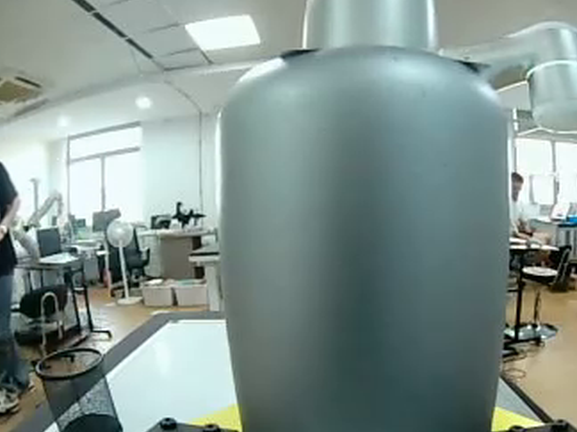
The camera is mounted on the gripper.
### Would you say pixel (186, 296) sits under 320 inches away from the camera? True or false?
True.

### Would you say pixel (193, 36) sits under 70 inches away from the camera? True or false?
False.

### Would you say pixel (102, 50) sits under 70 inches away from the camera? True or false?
False.

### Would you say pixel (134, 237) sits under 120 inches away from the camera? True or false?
False.

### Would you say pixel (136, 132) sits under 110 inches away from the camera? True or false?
False.

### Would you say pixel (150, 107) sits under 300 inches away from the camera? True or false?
True.

